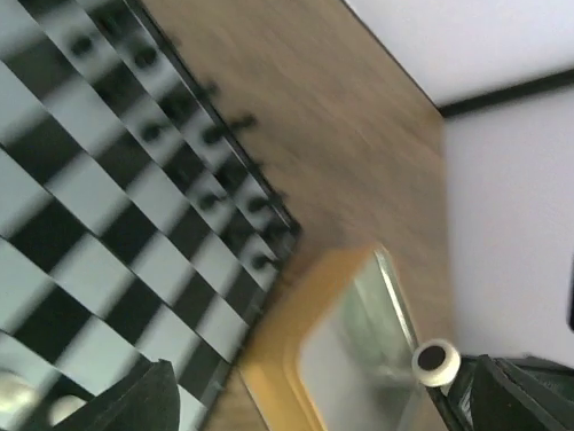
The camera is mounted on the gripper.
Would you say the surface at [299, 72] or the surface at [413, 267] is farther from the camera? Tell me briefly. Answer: Looks like the surface at [413, 267].
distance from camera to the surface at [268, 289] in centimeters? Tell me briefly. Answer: About 36.1 centimetres from the camera.
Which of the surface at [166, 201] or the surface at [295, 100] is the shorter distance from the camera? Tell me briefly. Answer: Looks like the surface at [166, 201].
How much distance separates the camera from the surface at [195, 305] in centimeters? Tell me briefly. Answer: 30.2 centimetres.
